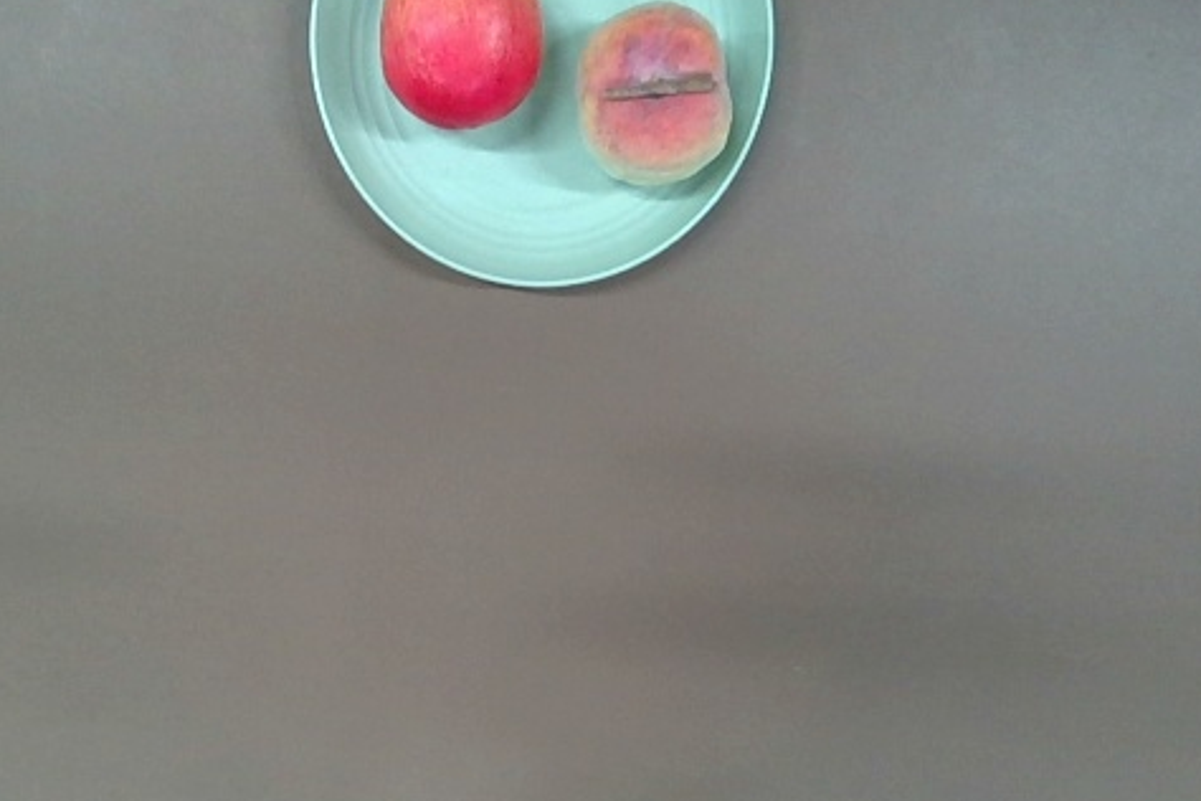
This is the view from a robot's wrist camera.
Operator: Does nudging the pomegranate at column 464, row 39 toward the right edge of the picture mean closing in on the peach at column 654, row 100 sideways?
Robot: yes
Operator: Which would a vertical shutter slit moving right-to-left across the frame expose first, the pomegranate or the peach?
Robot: the peach
